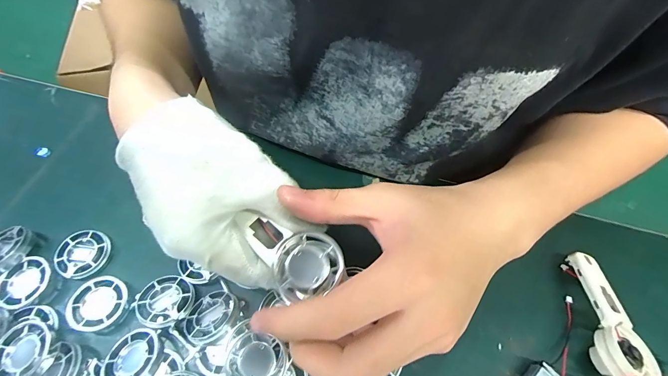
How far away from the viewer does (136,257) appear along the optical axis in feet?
0.91

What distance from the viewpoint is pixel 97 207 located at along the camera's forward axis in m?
0.31

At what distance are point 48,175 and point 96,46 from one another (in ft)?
2.76

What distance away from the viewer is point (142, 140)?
0.19m

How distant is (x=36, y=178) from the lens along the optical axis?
1.040 ft

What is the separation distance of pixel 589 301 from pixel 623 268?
4.7cm

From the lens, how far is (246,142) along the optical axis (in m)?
0.19

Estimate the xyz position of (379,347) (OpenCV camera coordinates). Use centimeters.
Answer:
(2.0, 7.0, 14.8)

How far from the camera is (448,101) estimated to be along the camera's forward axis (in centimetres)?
21.9

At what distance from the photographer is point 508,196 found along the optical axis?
207 mm

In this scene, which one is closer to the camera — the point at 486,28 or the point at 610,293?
the point at 486,28

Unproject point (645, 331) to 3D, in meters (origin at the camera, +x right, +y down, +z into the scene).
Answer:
(0.222, 0.102, 0.242)

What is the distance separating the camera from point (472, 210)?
0.20 m

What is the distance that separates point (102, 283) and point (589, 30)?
35.6 cm

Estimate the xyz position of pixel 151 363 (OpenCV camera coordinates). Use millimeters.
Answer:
(-118, 114, 220)

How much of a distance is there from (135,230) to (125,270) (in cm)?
3.8

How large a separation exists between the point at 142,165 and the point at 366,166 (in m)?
0.18

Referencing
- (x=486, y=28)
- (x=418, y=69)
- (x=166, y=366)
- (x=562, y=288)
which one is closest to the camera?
(x=486, y=28)

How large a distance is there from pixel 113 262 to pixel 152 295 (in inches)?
2.18

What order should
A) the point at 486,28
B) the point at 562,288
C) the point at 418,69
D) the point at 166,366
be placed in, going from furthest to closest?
the point at 562,288, the point at 166,366, the point at 418,69, the point at 486,28

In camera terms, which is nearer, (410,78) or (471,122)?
(410,78)

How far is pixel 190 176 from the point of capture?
18.6cm

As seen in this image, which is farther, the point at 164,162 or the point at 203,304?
the point at 203,304
